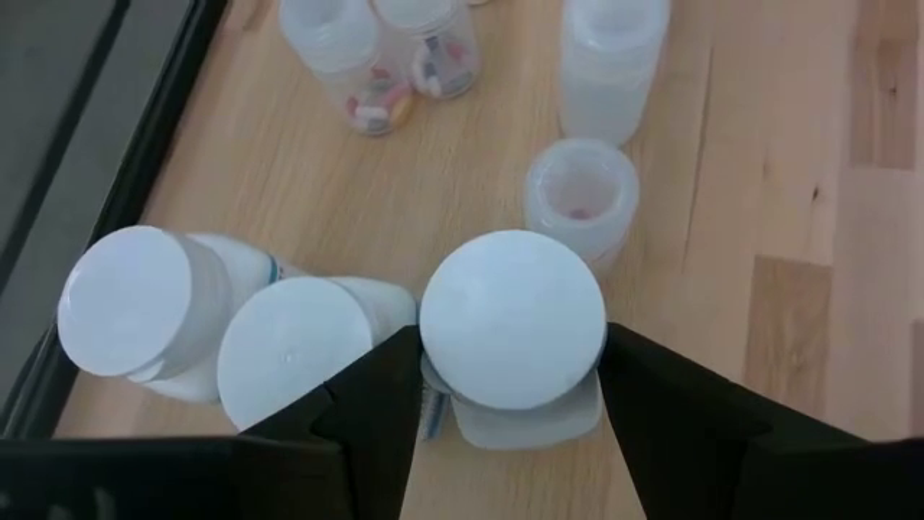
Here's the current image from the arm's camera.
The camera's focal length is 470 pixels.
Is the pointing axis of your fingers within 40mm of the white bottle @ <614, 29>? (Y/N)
N.

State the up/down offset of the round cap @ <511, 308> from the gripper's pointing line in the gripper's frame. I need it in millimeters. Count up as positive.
+13

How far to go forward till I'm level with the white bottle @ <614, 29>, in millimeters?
66

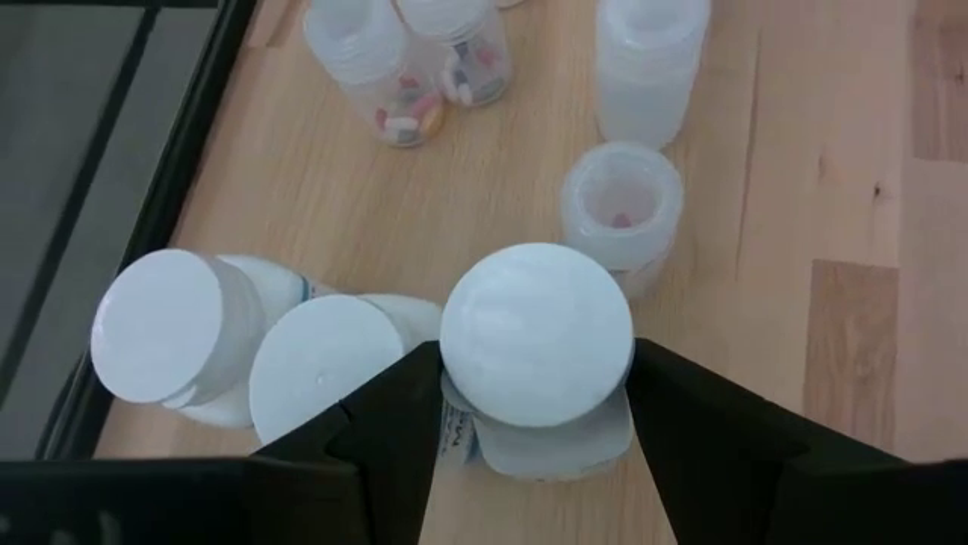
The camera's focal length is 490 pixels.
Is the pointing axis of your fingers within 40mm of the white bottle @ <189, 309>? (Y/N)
N.

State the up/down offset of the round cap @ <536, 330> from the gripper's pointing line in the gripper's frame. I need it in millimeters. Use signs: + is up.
+12

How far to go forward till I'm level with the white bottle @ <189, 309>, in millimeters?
14

